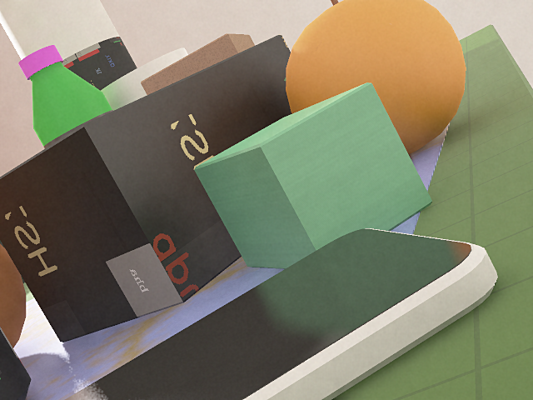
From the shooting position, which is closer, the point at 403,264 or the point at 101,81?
the point at 403,264

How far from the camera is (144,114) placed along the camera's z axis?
0.962ft

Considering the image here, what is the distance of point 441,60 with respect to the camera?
0.994 ft

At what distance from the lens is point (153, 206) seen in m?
0.28

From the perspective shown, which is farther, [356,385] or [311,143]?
[311,143]

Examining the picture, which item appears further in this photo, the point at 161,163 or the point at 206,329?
the point at 161,163

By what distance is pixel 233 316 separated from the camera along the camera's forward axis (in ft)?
0.63

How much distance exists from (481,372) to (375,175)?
110mm

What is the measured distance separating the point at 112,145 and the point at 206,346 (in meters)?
0.12

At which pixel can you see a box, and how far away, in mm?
[136,197], 279 mm

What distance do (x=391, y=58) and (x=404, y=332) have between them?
175 millimetres

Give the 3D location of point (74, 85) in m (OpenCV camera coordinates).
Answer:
(-0.140, -0.083, 0.593)

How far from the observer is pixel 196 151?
307 mm

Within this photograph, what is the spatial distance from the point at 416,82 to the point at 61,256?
14.7cm

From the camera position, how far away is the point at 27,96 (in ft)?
13.86

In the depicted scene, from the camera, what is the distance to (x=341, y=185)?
22.3cm

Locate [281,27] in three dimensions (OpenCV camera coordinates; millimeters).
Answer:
(72, -813, 3837)

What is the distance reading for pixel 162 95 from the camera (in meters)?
0.30
